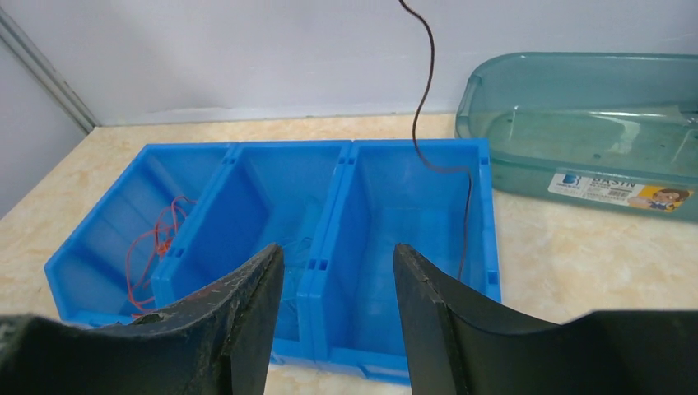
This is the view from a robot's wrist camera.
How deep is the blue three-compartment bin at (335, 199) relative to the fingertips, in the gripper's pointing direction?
156 mm or so.

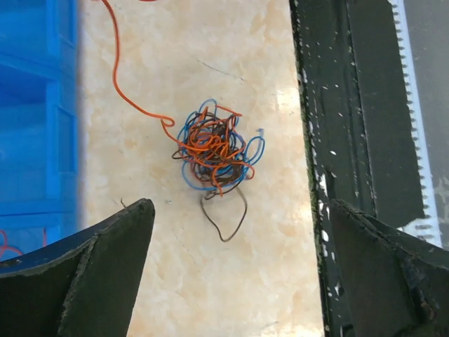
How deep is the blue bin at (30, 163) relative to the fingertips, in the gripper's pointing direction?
161 mm or so.

